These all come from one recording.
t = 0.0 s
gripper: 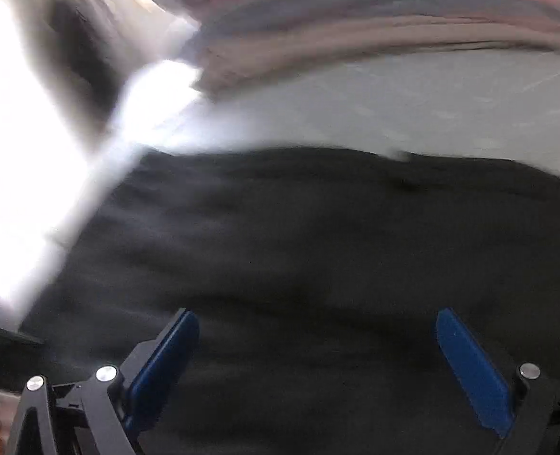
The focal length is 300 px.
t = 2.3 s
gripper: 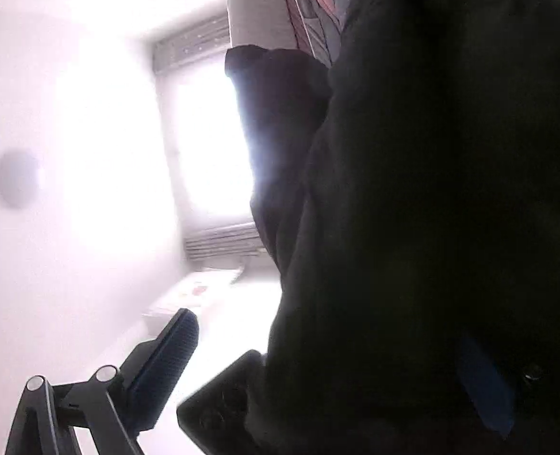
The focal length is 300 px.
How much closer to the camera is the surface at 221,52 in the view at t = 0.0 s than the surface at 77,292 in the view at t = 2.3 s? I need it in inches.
49.4 in
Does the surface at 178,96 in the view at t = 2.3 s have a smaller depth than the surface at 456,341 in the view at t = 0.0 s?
no
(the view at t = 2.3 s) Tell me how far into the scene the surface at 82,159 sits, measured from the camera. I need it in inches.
73.6 in
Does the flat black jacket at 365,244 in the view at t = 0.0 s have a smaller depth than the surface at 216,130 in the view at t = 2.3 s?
yes
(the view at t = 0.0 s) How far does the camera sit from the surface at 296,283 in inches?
9.3 in
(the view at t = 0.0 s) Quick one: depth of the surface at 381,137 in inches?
13.7 in
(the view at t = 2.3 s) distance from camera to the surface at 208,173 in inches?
112.0 in
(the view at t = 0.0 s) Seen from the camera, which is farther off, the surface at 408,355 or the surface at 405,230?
the surface at 405,230
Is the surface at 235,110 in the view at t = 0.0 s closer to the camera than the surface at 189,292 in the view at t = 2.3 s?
yes
